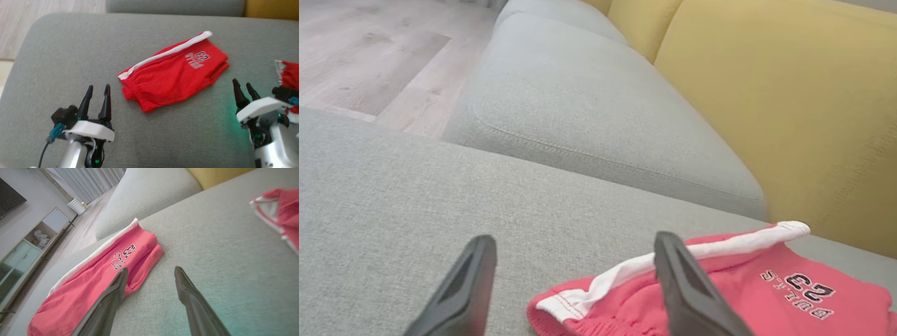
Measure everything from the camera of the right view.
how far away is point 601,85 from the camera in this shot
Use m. 0.833 m
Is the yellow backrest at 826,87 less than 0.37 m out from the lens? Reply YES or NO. NO
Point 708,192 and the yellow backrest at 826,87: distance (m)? 0.298 m
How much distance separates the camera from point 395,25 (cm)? 210.3 cm
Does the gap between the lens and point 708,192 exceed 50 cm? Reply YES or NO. YES
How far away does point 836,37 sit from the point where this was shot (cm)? 78.6 cm
